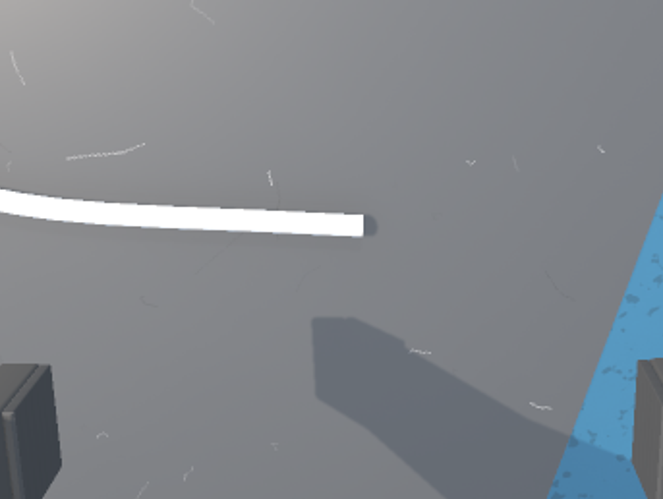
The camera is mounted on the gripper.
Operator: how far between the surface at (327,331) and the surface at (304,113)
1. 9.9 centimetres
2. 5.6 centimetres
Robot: 2
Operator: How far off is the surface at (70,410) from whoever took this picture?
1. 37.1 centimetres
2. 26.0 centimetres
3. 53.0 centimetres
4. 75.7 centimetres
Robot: 2
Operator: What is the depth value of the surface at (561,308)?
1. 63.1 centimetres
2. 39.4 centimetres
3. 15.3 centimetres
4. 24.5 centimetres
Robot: 4
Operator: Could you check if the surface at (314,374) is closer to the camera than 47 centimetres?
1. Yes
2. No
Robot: 1
